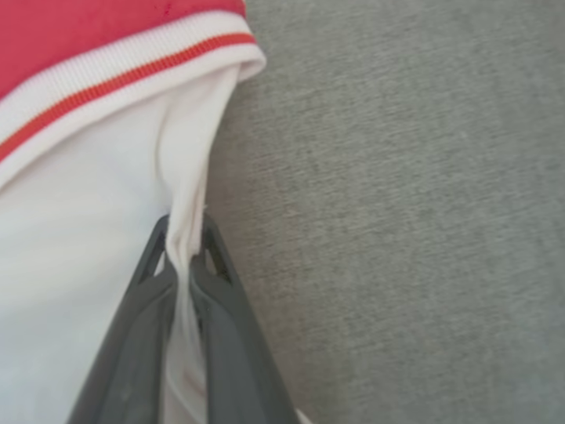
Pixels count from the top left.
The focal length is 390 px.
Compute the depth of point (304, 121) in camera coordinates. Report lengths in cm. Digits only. 12.1
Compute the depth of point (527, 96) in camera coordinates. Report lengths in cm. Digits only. 13.5
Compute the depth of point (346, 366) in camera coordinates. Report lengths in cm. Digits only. 11.4
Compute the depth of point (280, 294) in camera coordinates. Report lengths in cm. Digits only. 11.3
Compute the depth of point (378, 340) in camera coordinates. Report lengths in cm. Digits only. 11.6
